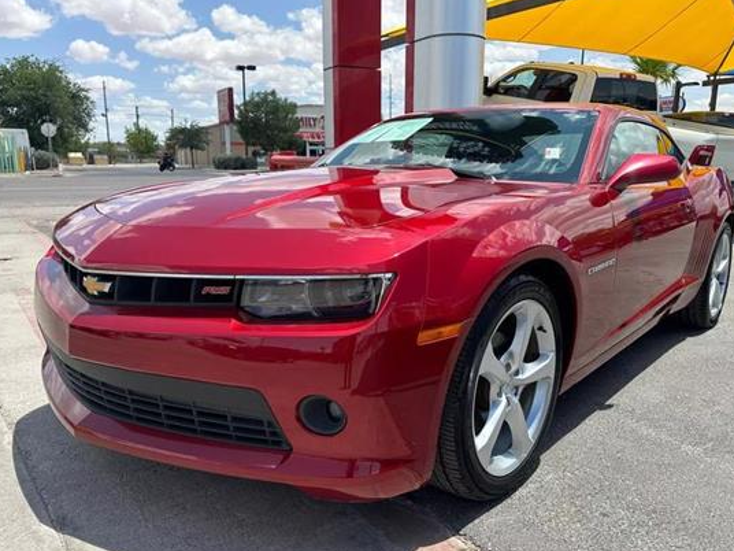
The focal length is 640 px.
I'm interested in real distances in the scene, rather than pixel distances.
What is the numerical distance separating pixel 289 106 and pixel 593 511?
54.7 metres

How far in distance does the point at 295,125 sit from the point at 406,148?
2067 inches

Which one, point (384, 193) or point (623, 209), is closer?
point (384, 193)

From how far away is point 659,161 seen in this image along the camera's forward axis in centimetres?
285

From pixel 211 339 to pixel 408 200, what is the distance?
84 centimetres

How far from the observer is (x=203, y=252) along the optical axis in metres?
1.89

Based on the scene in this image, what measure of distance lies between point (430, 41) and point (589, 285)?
5.76 m

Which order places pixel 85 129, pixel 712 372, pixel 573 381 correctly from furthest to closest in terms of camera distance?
pixel 85 129 > pixel 712 372 > pixel 573 381

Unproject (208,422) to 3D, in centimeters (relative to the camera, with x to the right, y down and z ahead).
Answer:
(-47, 44, 189)

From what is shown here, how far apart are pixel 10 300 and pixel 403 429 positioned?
4.19 meters

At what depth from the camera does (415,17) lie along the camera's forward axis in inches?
307

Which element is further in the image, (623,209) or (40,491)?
(623,209)

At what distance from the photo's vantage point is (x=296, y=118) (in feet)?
179

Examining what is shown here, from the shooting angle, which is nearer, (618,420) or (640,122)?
(618,420)

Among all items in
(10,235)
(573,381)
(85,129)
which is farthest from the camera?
(85,129)

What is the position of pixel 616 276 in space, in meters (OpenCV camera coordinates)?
(1.09, 0.00, 2.76)

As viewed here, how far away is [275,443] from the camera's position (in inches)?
72.1

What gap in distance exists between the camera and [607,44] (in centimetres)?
1574

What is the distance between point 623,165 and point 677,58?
16130mm

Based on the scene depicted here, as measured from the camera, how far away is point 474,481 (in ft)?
6.76

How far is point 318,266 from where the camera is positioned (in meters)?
1.74

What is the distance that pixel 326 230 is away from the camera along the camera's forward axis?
189cm

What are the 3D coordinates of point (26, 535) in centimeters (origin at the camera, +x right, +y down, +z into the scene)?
(-109, 83, 205)
